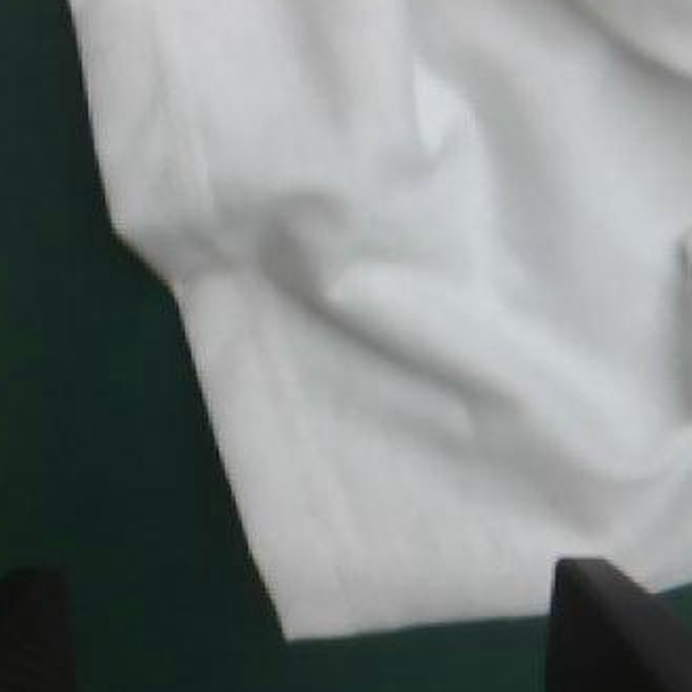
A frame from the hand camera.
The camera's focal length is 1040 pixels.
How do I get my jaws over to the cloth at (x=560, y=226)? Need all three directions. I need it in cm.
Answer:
right 5.3, then up 2.2, then forward 11.2
